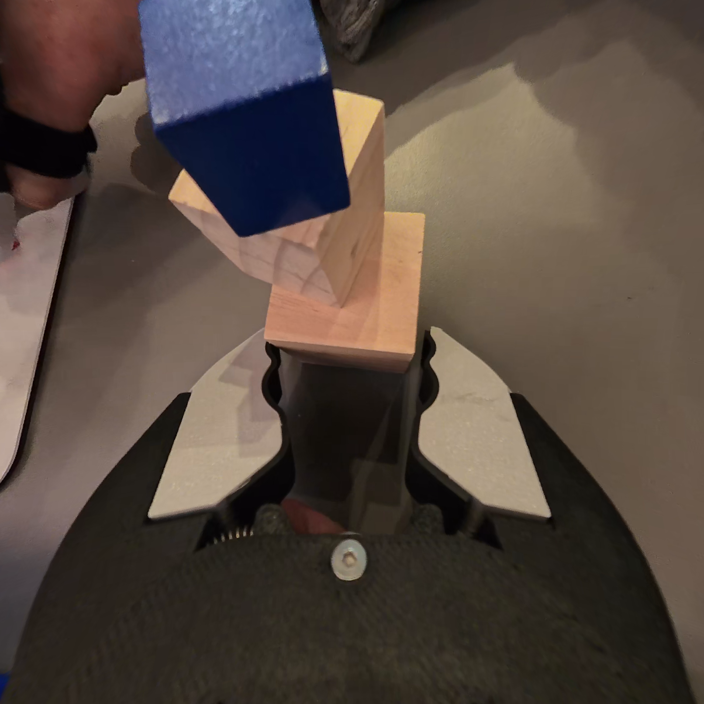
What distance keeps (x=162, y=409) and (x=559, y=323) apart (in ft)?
0.66

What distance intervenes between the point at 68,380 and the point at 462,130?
25.7 centimetres

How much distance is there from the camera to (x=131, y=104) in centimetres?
19.6

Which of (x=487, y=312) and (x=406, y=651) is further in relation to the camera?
(x=487, y=312)

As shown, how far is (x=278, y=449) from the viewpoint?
0.07 meters

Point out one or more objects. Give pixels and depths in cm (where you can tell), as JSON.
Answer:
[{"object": "paler wooden cube", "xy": [354, 190]}, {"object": "grey table", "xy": [534, 266], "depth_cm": 14.7}, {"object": "blue cube", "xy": [242, 125], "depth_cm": 4.2}, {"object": "plain wooden cube", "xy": [384, 305], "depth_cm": 9.7}]

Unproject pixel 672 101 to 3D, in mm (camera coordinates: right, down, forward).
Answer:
(168, -131, 156)

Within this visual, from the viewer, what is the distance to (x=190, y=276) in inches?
6.55

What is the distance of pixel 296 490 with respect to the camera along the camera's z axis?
0.14m

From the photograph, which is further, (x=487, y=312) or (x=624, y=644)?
(x=487, y=312)

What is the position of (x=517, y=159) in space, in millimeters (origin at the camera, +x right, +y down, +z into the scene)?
(89, -103, 159)

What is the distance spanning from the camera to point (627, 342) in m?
0.14

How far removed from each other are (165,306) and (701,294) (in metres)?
0.26

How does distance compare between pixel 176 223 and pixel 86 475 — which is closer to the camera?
pixel 86 475

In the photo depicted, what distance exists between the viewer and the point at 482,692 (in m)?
0.04

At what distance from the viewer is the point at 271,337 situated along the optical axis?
99 mm

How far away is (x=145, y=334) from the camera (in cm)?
16.2

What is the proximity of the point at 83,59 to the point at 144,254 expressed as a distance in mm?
82
